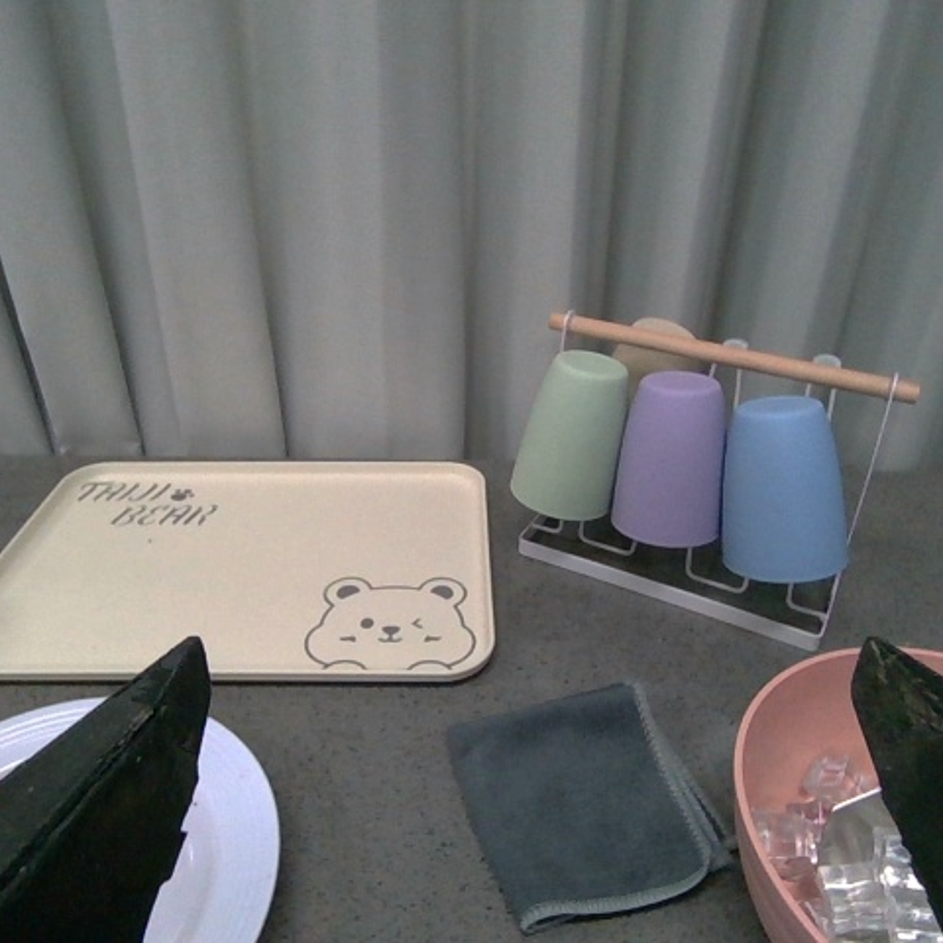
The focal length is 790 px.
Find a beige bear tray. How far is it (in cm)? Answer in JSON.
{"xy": [313, 570], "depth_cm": 61.5}
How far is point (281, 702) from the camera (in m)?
0.497
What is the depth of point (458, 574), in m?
0.610
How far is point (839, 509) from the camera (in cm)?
50.0
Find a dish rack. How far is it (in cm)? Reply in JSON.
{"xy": [688, 578], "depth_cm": 59.1}
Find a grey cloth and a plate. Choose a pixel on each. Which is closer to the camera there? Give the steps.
Grey cloth: pixel (592, 816), depth ≈ 41.2 cm
Plate: pixel (217, 894), depth ≈ 35.8 cm
Comparison: 35.8 < 41.2
Closer: plate
